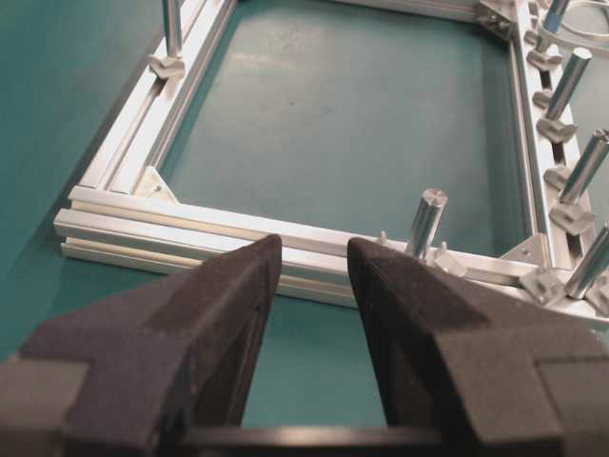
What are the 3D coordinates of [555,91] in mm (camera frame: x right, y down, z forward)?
(180, -91, 415)

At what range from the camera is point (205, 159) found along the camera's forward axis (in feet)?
1.349

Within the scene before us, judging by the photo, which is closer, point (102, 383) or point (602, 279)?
point (102, 383)

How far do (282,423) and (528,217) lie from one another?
0.205m

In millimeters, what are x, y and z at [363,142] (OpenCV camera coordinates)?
(50, -59, 435)

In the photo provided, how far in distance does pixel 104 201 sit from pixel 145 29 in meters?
0.226

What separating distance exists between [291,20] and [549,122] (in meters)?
0.242

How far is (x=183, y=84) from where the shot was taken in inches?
16.79

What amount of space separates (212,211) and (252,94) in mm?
148

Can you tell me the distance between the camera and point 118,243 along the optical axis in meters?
0.338

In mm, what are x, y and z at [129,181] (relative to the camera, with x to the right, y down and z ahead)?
(-98, -26, 362)

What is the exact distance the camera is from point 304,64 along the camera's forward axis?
0.495 metres

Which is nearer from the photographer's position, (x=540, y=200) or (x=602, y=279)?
(x=602, y=279)

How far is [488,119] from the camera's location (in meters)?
0.465

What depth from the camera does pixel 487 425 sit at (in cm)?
6.5

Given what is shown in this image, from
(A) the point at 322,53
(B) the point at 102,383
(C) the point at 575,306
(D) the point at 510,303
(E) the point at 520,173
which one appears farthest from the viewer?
(A) the point at 322,53

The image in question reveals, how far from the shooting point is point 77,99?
444mm

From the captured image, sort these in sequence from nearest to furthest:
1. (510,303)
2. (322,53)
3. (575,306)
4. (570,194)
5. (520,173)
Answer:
(510,303), (575,306), (570,194), (520,173), (322,53)

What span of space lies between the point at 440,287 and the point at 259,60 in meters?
0.423

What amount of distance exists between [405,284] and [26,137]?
1.232 feet

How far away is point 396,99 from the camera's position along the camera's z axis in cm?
47.2

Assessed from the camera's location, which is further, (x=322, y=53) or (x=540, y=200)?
(x=322, y=53)

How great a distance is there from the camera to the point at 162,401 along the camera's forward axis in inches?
2.64
